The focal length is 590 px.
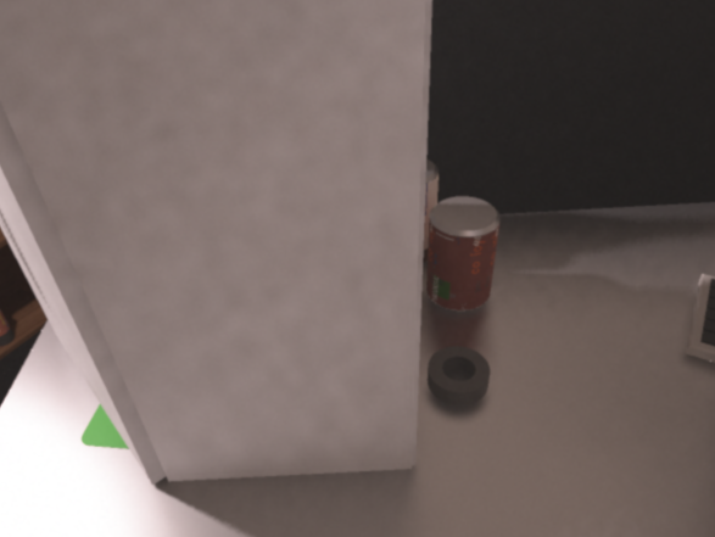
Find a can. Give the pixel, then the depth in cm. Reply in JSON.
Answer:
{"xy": [462, 252], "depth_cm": 60.2}

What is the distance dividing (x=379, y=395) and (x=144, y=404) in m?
0.177

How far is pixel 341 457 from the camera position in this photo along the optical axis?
1.609 ft

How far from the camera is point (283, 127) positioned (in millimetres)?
306

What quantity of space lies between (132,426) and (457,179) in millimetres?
849

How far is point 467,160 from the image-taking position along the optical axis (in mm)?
1130

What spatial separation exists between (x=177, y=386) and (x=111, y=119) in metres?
0.207

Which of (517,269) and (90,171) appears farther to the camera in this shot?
(517,269)

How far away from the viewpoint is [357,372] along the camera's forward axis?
16.73 inches

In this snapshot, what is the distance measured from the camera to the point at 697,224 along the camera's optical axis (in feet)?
2.523

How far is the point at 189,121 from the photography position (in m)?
0.303

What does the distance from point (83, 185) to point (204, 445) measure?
0.796 feet

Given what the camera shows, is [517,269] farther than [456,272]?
Yes

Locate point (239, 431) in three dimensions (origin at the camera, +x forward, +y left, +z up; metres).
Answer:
(0.465, 0.094, -0.130)

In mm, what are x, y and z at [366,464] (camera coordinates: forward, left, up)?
(498, -7, -168)

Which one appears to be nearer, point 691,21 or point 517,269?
point 517,269

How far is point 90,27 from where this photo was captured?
10.75 inches

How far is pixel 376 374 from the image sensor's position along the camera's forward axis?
427 mm
